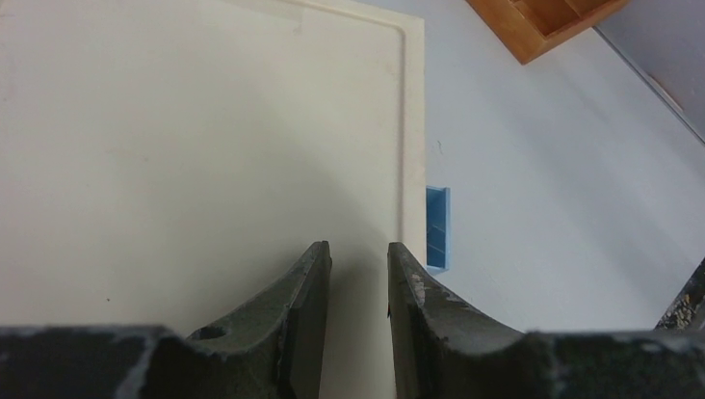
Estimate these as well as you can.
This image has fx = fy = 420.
The pale chest seen at (188, 139) has a depth from the camera of 160 mm.
Seen from the camera, point (81, 303) lies at a depth of 136 mm.
The straight-line distance between point (446, 224) and point (249, 40) is 241 mm.
